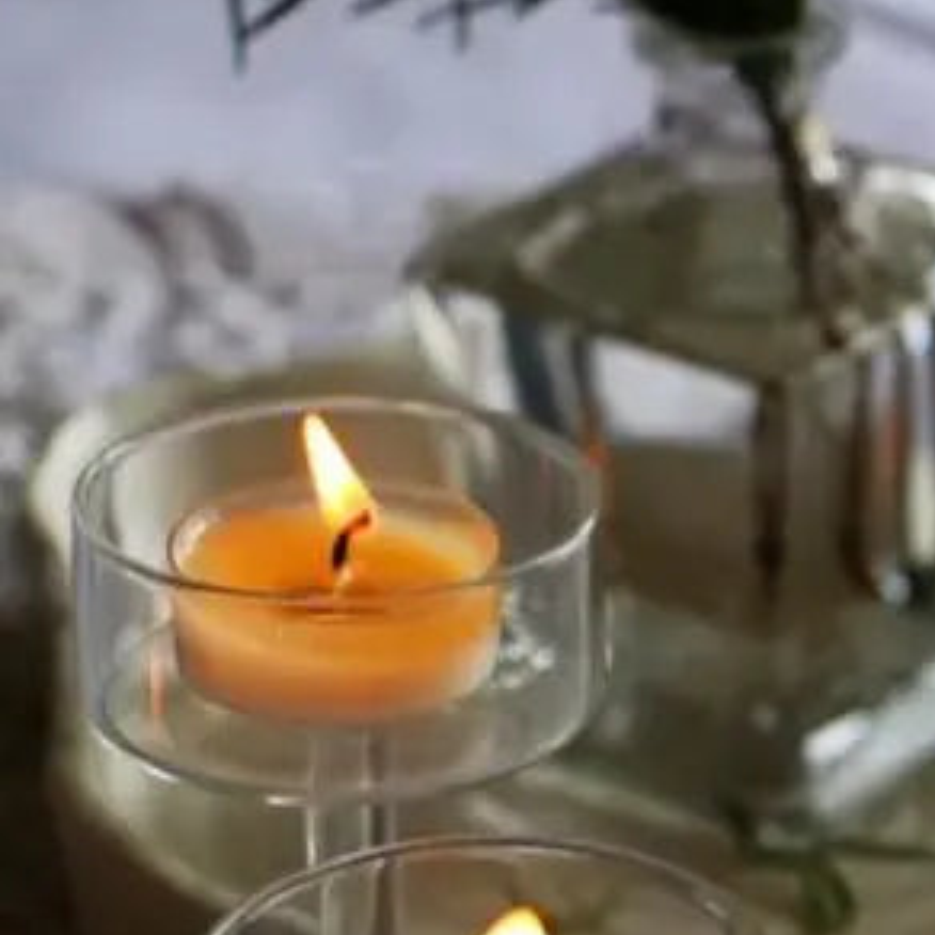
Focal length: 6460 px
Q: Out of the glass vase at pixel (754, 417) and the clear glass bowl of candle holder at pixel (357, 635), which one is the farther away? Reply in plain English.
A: Of the two, the glass vase at pixel (754, 417) and the clear glass bowl of candle holder at pixel (357, 635), the farther is the glass vase.
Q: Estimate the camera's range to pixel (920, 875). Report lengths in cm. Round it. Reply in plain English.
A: Pixel (920, 875) lies at roughly 87 cm from the camera.
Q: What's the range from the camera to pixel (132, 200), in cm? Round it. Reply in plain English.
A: Seen from the camera, pixel (132, 200) lies at a depth of 106 cm.
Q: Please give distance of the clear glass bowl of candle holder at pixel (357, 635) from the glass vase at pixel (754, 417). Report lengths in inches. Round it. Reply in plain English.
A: A string stretched from the clear glass bowl of candle holder at pixel (357, 635) to the glass vase at pixel (754, 417) would measure 6 in.
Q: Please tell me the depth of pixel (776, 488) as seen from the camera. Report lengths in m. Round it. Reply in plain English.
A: In camera coordinates, pixel (776, 488) has a depth of 0.90 m.
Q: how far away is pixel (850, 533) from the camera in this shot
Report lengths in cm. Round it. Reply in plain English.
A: The distance between the lens and pixel (850, 533) is 91 cm.
